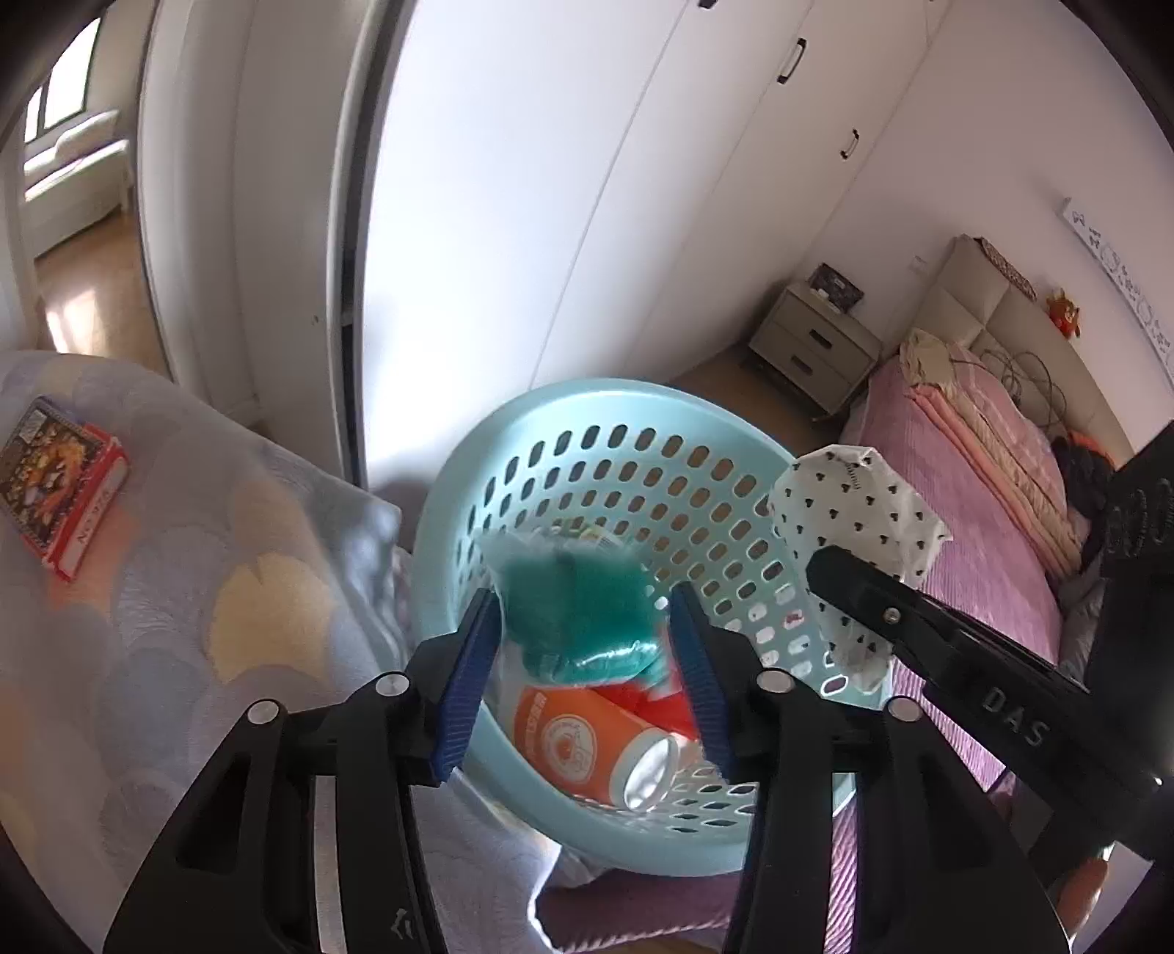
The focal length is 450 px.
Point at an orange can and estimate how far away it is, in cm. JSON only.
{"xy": [580, 742], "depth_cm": 22.8}
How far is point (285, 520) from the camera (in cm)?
13.8
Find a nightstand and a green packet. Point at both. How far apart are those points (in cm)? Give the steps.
Nightstand: at (814, 344), depth ≈ 162.0 cm
Green packet: at (580, 609), depth ≈ 11.5 cm
Difference in the image plane ≈ 111.4 cm
Depth difference = 162.0 - 11.5 = 150.5 cm
Straight-line distance = √(difference in the image plane² + depth difference²) = √(111.4² + 150.5²) = 187.2 cm
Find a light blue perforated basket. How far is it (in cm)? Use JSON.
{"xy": [588, 389], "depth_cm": 25.0}
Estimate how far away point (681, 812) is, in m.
0.191
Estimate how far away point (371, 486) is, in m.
0.585
